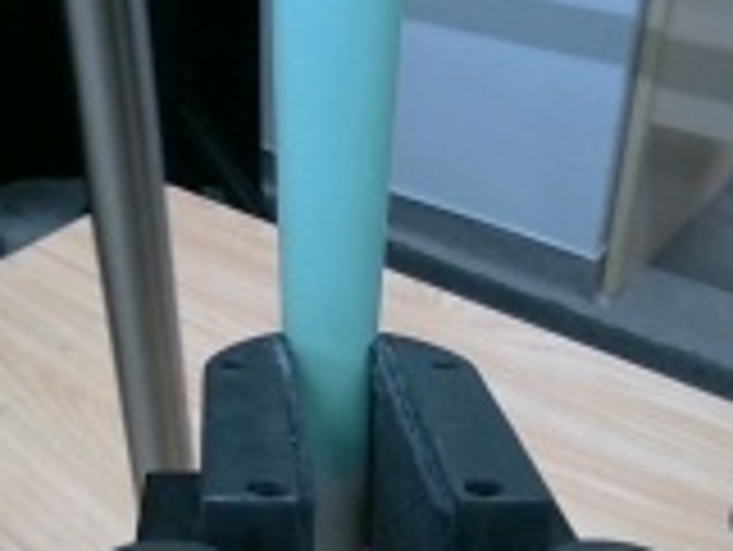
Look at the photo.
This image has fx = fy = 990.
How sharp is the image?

Somewhat blurry and low-resolution

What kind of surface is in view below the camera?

A light wood-grain tabletop

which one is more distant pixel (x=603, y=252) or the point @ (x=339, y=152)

Pixel (x=603, y=252)

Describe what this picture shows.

A black two-jaw gripper is around a smooth turquoise rod above a light wooden table, with a grey metallic pole to the left and pale panels in the background.

